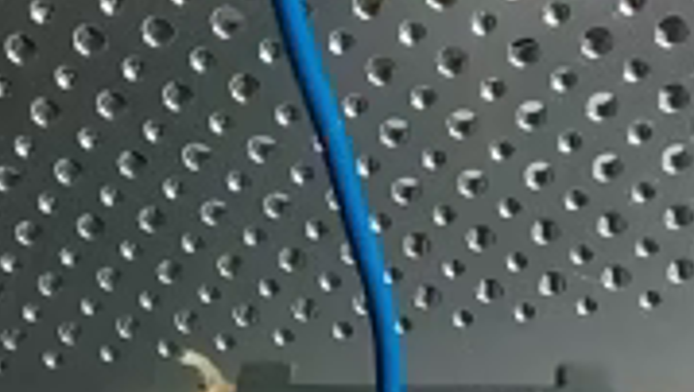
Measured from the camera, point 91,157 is 14 in away.
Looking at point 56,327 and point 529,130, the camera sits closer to point 529,130.
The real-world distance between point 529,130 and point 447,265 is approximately 2 in.
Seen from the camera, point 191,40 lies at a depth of 13 in.
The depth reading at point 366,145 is 13 in.
